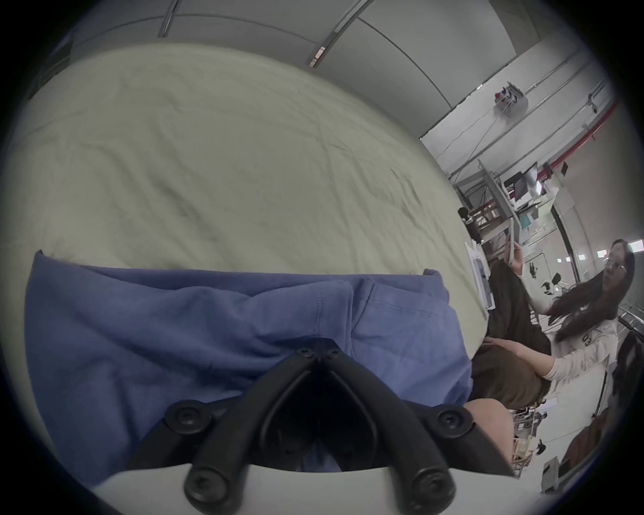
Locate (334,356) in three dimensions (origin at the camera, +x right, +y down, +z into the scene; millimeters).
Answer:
(6, 46, 82)

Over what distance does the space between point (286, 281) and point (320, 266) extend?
3.5 cm

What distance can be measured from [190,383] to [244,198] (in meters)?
0.128

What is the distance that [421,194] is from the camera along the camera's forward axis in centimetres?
37.4

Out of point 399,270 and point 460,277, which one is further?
point 460,277

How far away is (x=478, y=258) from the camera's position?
1.683ft

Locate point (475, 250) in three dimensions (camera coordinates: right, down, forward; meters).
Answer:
(0.553, -0.028, 0.547)

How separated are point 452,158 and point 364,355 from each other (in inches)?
99.77

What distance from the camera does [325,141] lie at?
0.767 ft

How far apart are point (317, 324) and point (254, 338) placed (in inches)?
1.43

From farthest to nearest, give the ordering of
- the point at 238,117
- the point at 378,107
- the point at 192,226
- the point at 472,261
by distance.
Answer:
1. the point at 378,107
2. the point at 472,261
3. the point at 238,117
4. the point at 192,226

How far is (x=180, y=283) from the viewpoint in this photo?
0.086 m

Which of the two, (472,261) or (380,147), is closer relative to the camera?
(380,147)

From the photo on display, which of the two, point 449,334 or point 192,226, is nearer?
point 192,226

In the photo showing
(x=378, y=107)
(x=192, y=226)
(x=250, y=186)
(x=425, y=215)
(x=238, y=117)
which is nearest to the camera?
(x=192, y=226)

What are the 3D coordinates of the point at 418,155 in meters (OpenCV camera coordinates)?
(0.357, -0.383, 0.587)

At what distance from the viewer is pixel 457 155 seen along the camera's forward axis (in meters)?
1.662

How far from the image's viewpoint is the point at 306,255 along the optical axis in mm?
144

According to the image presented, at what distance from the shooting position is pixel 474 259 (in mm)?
478

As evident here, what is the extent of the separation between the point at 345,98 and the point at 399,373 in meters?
0.654

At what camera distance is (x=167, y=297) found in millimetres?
77

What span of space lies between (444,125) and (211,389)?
9.533ft

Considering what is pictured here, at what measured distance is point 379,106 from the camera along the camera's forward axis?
76.4 centimetres
